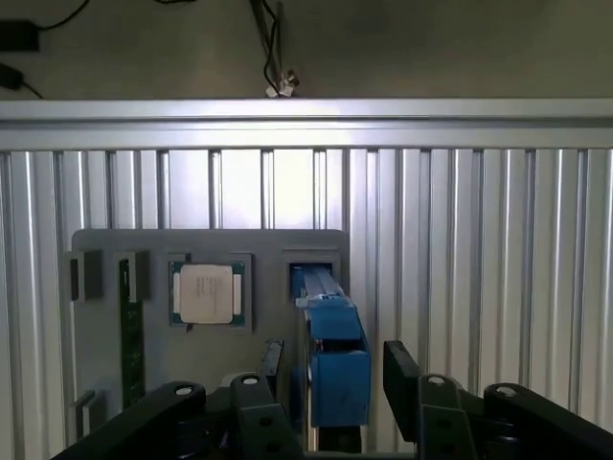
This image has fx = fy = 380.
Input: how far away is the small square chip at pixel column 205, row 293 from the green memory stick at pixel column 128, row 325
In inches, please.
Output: About 2.3 in.
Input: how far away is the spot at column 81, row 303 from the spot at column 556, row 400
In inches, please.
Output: About 14.7 in.
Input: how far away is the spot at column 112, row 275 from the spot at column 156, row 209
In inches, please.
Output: About 2.3 in.
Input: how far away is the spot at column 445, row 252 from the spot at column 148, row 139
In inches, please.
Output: About 9.4 in.
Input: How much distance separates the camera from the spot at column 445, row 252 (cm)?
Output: About 28.6 cm.
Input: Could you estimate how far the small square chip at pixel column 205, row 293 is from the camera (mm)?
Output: About 267 mm.
